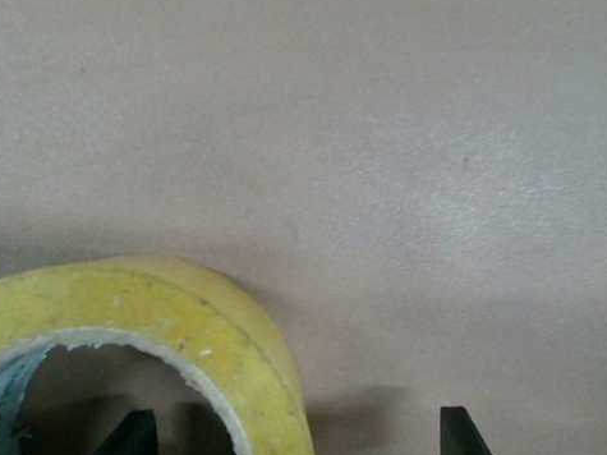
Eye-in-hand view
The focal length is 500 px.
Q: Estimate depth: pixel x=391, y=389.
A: Roughly 6.2 inches.
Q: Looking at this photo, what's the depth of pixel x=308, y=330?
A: Roughly 6.2 inches.
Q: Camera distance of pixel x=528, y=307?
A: Roughly 6.4 inches.
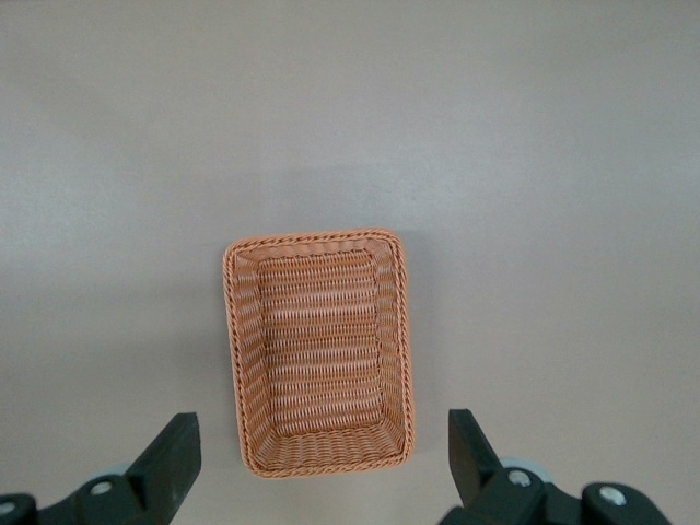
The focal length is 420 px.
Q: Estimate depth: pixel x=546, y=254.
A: Roughly 25.1 inches.
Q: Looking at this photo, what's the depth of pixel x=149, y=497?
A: Roughly 4.4 inches.
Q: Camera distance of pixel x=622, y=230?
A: Roughly 25.0 inches.
